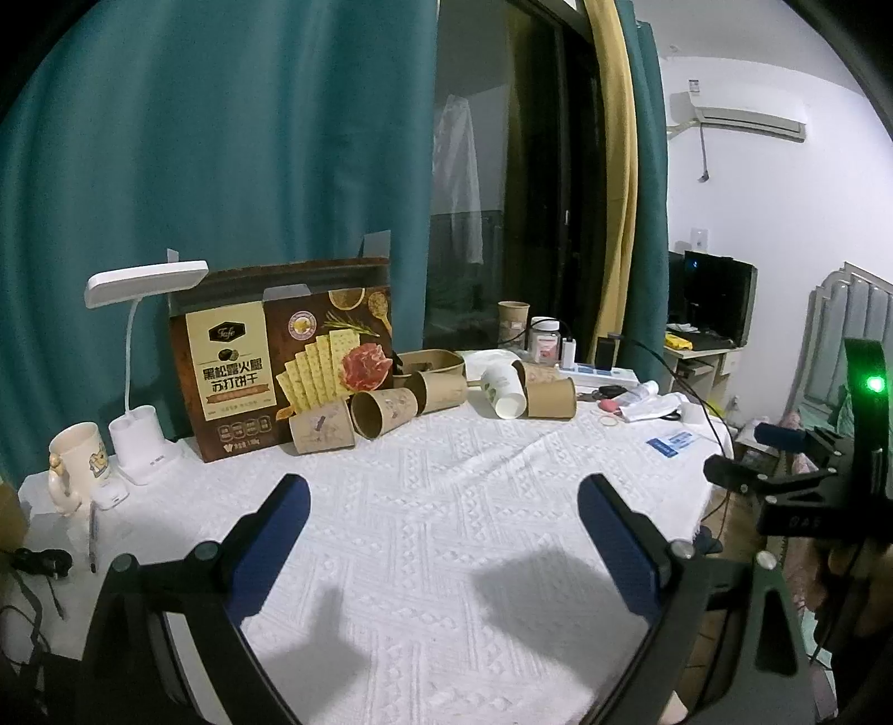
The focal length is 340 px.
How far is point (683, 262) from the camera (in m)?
1.457
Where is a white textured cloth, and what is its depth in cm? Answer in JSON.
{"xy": [445, 585], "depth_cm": 27.2}
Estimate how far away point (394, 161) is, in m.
0.513
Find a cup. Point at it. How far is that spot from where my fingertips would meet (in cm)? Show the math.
Where the fingertips would meet: pixel (442, 468), depth ≈ 13.1 cm
Cup: pixel (377, 411), depth ≈ 51.7 cm
Ahead = object depth - fingertip depth = 51.7 - 13.1 = 38.6 cm
Right of the fingertips ≈ -10.1 cm
Down from the fingertips ≈ 1.5 cm
Straight-line distance = √(ahead² + right² + down²) = √(38.6² + (-10.1)² + 1.5²) = 39.9 cm
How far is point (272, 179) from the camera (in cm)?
44.6
